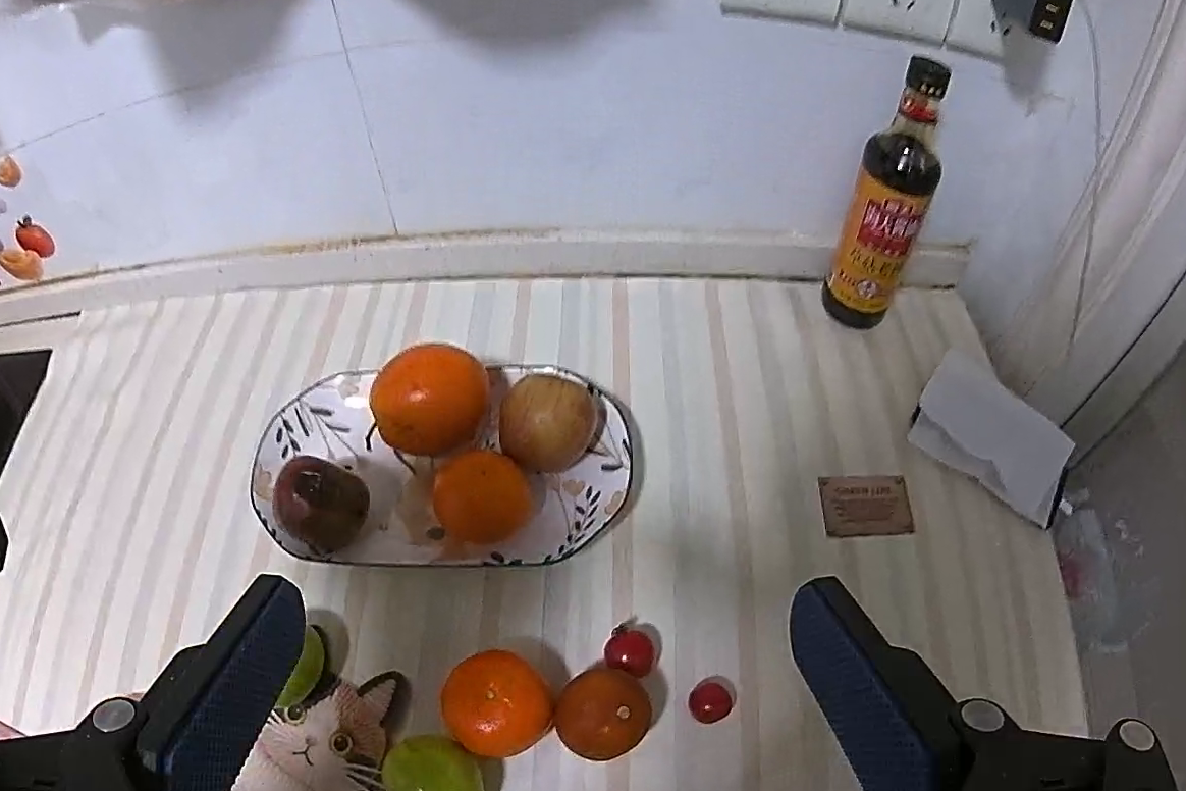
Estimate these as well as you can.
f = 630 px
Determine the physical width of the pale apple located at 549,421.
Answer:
around 66 mm
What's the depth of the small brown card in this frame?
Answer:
around 421 mm
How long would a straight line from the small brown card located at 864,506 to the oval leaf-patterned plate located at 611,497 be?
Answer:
around 192 mm
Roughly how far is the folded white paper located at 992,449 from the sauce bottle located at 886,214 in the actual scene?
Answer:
around 205 mm
